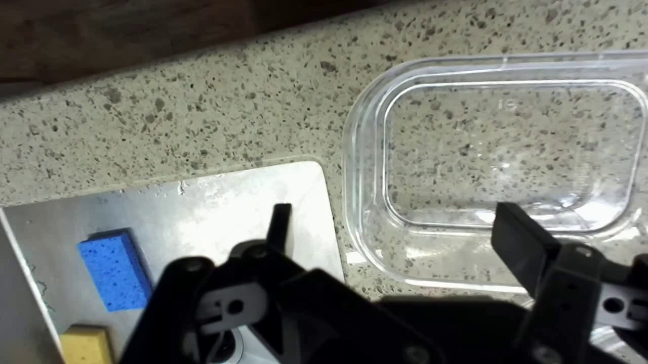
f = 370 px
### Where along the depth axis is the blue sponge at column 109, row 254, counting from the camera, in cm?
52 centimetres

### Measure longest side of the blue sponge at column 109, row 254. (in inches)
5 inches

